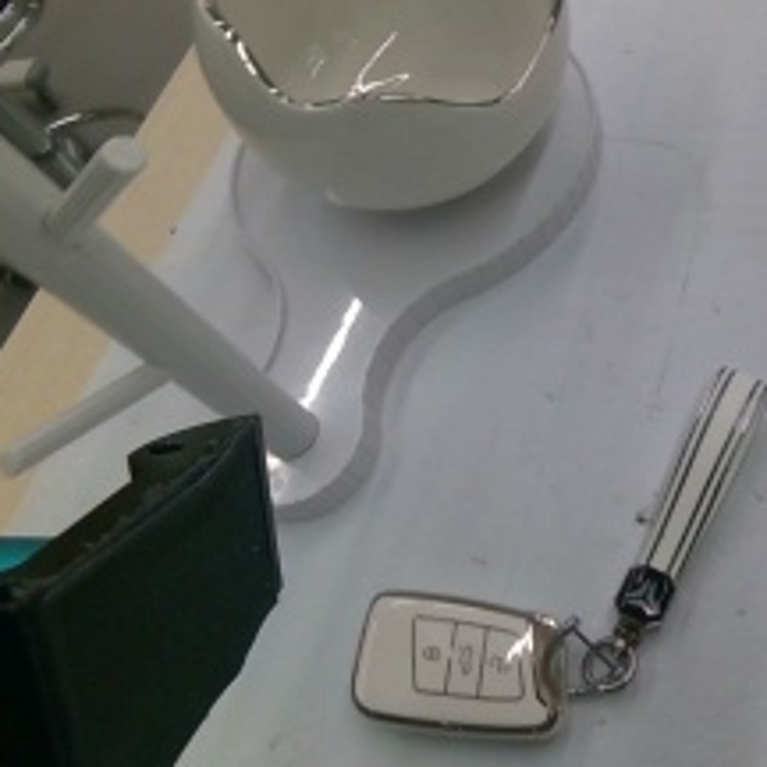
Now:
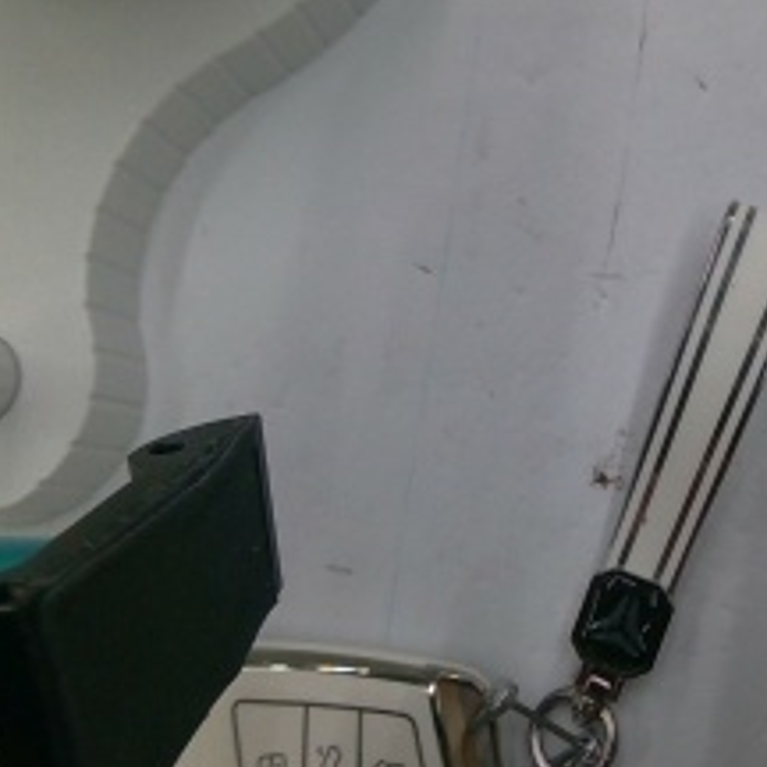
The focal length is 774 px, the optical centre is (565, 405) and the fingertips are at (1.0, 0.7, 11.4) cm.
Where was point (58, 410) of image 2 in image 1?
[334, 454]
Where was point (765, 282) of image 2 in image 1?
[739, 411]
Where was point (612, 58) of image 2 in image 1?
[667, 293]
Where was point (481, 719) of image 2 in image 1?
[556, 640]
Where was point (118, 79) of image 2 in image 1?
[396, 284]
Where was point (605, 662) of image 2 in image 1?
[634, 617]
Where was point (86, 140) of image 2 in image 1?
[374, 313]
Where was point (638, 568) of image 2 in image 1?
[657, 565]
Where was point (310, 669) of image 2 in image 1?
[460, 606]
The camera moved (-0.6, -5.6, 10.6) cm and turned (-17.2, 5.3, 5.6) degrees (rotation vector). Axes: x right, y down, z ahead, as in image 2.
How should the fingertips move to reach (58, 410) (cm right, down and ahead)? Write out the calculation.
Same point in image 1: (334, 454)
Lens distortion: small
With the camera's turn undone = (334, 454) rotated by (17.2, -5.3, -5.6) degrees = (241, 244)
Parallax in x = 241 − 58 = 183 px
Pixels from centre = 241 − 565 = -324 px
Depth = (focal length × move right − pixels from centre × move ahead) ÷ parallax = (774 × (-0.6) − (-324) × 10.6) ÷ 183 = (-464.4 − (-3434.4)) ÷ 183 = 2970 ÷ 183 = 16.2 cm
Right of the camera = (x − centre x) × depth ÷ focal length = (58 − 565) × 16.2 ÷ 774 = -10.6 cm
Down from the camera = (y − centre y) × depth ÷ focal length = (410 − 405) × 16.2 ÷ 774 = 0.1 cm
From the fingertips = (right, down, depth) − fingertips = (-10.6, 0.1, 16.2) − (1.0, 0.7, 11.4) = (-11.6, -0.6, 4.8) cm
Would closing now pinch that exact spot? no
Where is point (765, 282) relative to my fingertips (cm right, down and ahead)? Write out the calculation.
Same point in image 1: (739, 411)
Lens distortion: small
With the camera's turn undone = (739, 411) rotated by (17.2, -5.3, -5.6) degrees = (659, 160)
Parallax in y = 160 − 282 = -122 px
Pixels from centre = 160 − 405 = -245 px
Depth = (focal length × move down − pixels from centre × move ahead) ÷ parallax = (774 × (-5.6) − (-245) × 10.6) ÷ (-122) = (-4334.4 − (-2597)) ÷ (-122) = -1737.4 ÷ (-122) = 14.2 cm
Right of the camera = (x − centre x) × depth ÷ focal length = (765 − 565) × 14.2 ÷ 774 = 3.7 cm
Down from the camera = (y − centre y) × depth ÷ focal length = (282 − 405) × 14.2 ÷ 774 = -2.3 cm
From the fingertips = (right, down, depth) − fingertips = (3.7, -2.3, 14.2) − (1.0, 0.7, 11.4) = (2.7, -3.0, 2.8) cm
Would closing now pinch that exact spot? no
